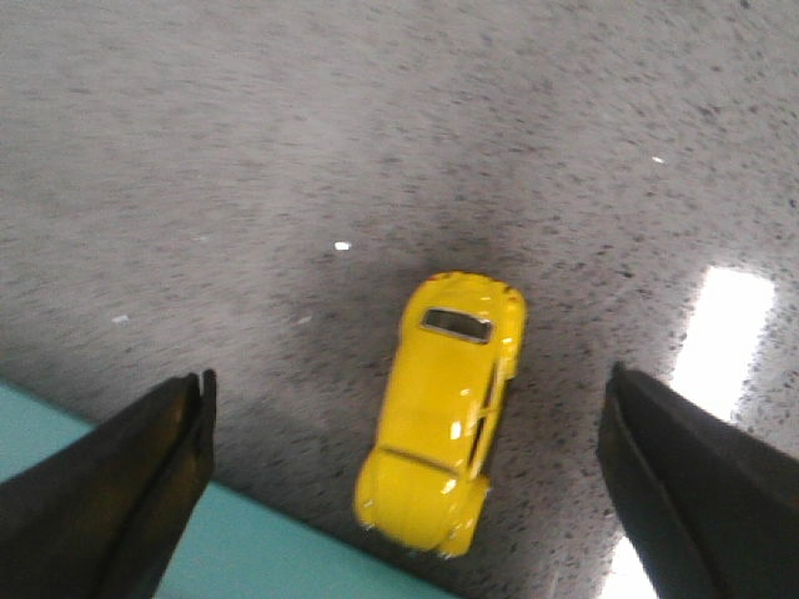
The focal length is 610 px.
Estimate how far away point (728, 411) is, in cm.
22.3
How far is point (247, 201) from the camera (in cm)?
28.5
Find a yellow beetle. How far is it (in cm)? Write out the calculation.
Location: (422, 487)
Opposite edges: (406, 545), (480, 274)
Span in the image = sqrt((480 - 406)**2 + (545 - 274)**2) = 281 px
Real span ~ 10.3 cm
Depth = focal length * real span / span in the image = 610 * 10.3 / 281 = 22.4 cm
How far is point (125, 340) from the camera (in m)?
0.29
